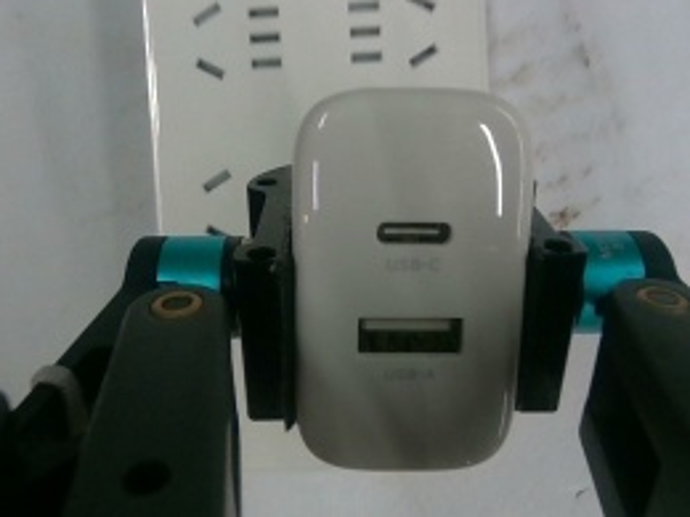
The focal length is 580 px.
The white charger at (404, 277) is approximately three centimetres in width.
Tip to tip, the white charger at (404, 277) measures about six centimetres.
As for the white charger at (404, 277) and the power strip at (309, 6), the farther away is the power strip.
